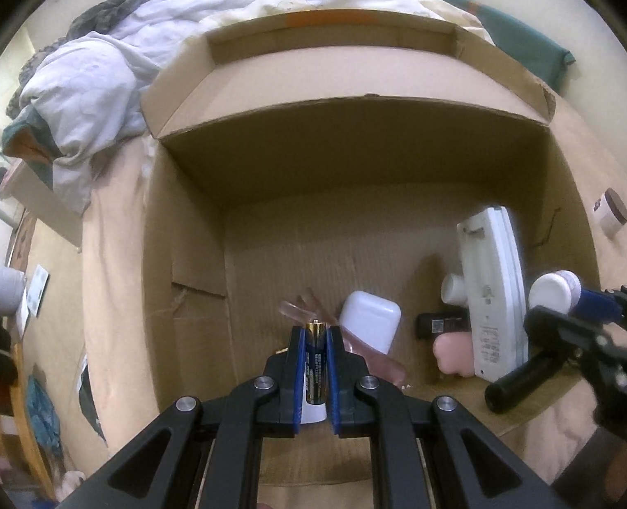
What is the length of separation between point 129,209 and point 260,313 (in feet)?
0.765

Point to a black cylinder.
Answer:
(524, 378)

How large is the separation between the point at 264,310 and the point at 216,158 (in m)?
0.117

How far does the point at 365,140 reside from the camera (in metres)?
0.150

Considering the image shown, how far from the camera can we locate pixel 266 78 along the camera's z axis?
146 mm

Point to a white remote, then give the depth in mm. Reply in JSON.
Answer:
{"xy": [493, 291], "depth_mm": 131}

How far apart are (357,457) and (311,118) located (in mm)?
176

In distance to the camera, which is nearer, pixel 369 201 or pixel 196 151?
pixel 196 151

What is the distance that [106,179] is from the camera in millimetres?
295

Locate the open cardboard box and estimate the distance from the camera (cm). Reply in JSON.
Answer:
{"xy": [400, 123], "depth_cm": 13.3}

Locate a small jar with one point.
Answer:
[612, 213]

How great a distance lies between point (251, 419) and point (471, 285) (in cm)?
16.5

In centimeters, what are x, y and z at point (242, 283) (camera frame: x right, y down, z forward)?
(-5.7, 2.3, 19.9)

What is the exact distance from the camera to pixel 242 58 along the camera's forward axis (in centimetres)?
20.7

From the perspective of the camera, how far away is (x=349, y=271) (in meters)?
0.197

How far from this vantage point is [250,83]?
0.471 feet

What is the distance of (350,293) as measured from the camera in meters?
0.179

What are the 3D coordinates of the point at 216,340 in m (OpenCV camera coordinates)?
(-0.068, 0.060, 0.161)

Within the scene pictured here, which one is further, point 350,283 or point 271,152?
point 350,283

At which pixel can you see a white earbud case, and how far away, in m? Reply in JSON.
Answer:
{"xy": [369, 322], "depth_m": 0.169}

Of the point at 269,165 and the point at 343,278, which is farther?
the point at 343,278

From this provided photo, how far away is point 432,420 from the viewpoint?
59 millimetres
